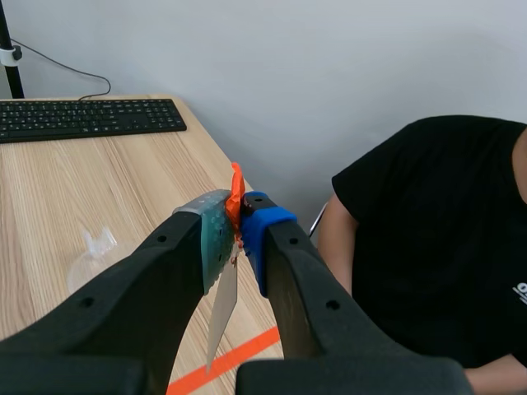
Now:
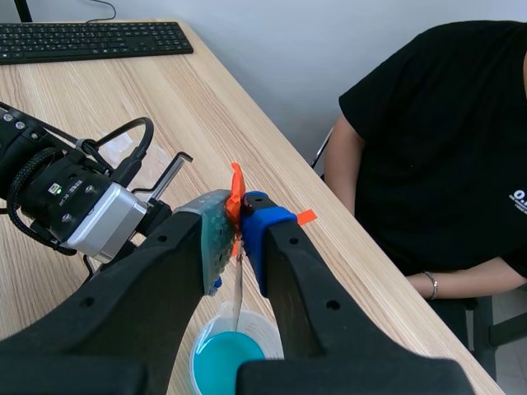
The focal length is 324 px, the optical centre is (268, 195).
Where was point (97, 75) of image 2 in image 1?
[85, 154]
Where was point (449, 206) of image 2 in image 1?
[450, 298]
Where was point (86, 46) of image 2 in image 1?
[76, 124]
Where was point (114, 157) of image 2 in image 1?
[95, 252]
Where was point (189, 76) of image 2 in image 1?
[181, 155]
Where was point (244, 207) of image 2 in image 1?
on the gripper
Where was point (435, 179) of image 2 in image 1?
[434, 269]
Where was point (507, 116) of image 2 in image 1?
[504, 210]
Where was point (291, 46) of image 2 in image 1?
[284, 124]
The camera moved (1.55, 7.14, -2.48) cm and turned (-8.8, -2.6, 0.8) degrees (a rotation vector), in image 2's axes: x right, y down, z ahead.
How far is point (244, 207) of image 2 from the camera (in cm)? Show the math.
Match in image 1: it moves with the camera, so can't triangulate
Depth by eye ~ 12.3 cm
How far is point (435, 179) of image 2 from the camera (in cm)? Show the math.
Match in image 1: (434, 269)
Lens distortion: small
Without the rotation = (434, 269) rotated by (8.8, 2.6, -0.8) degrees = (450, 217)
Disparity in y = 217 - 179 = 38 px
Pixels from centre = 217 - 195 = 22 px
Depth = (focal length * move down - pixels from centre * move ahead) / disparity = (324 * 7.14 - 22 * (-2.48)) / 38 = (2313.36 - (-54.56)) / 38 = 2367.92 / 38 = 62.3 cm
